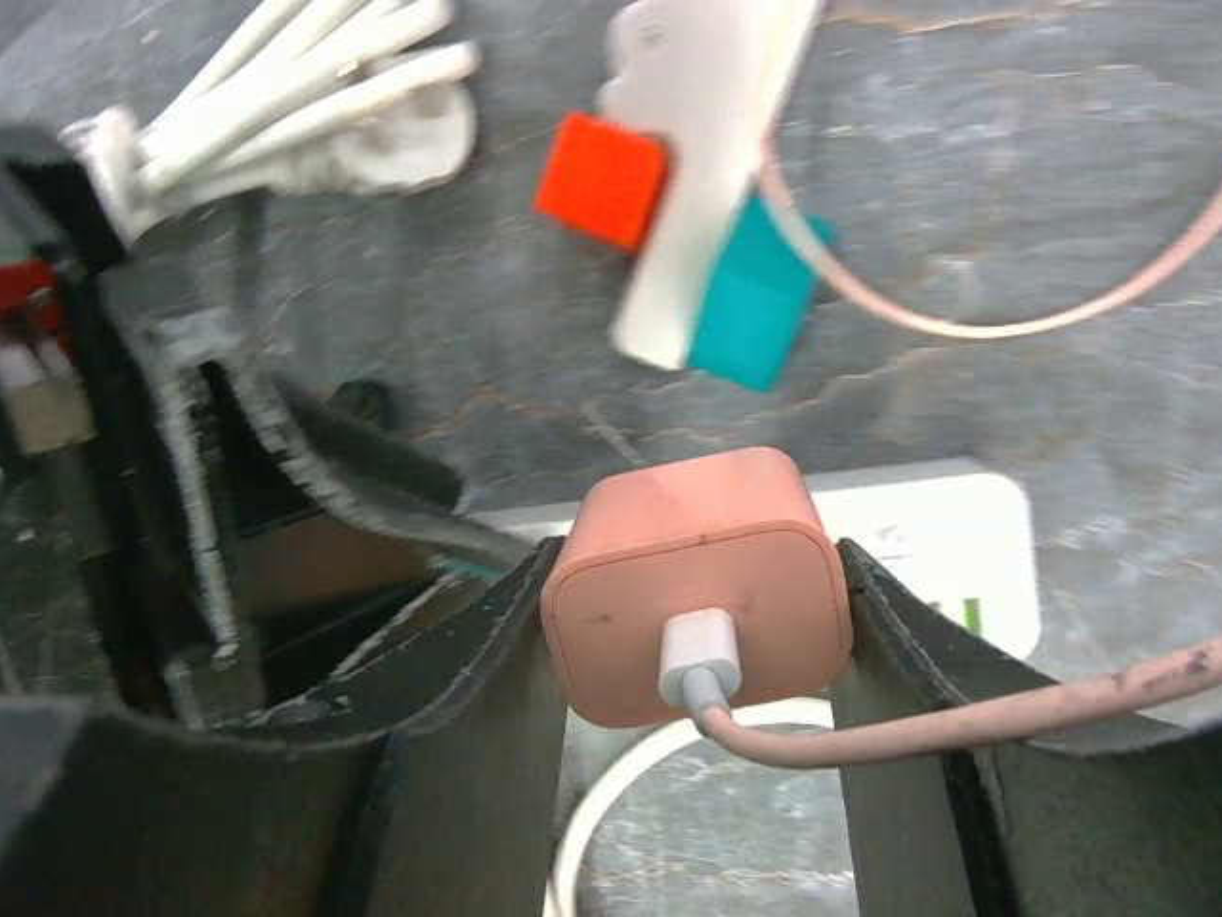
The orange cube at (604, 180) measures 1 in across.
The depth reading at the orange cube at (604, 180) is 8 in.
